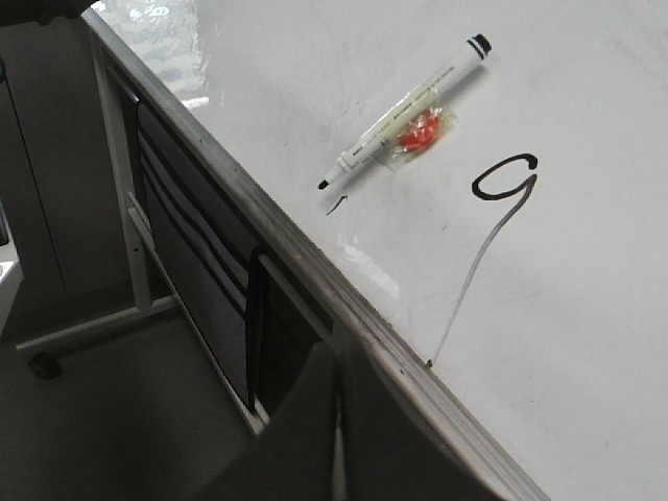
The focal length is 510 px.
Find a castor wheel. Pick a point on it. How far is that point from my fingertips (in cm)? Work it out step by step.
Where the fingertips would meet: pixel (341, 378), depth ≈ 11.7 cm
Castor wheel: pixel (42, 366), depth ≈ 118.6 cm
Ahead = object depth − fingertip depth = 118.6 − 11.7 = 106.9 cm
Right of the fingertips ≈ -68.1 cm
Down from the fingertips ≈ 26.1 cm
Straight-line distance = √(ahead² + right² + down²) = √(106.9² + (-68.1)² + 26.1²) = 129.4 cm
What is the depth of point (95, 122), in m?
0.989
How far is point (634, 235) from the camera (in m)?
0.249
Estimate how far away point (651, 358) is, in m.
0.228
